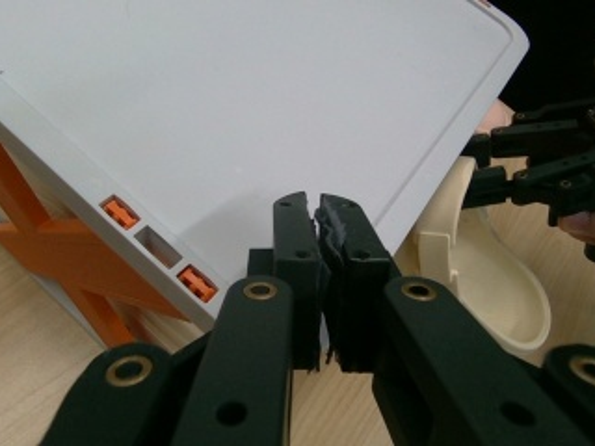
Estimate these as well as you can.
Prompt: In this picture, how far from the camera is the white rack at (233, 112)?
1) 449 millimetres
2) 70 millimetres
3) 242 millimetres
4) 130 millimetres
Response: 4) 130 millimetres

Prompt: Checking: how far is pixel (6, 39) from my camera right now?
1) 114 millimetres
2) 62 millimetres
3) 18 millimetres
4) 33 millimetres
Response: 1) 114 millimetres

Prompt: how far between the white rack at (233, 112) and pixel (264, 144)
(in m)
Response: 0.015 metres.

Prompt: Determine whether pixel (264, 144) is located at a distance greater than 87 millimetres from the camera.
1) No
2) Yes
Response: 2) Yes

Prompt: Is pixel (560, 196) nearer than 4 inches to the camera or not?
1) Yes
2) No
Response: 2) No

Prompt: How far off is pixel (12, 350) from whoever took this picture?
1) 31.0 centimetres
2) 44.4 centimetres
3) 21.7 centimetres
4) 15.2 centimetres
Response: 3) 21.7 centimetres

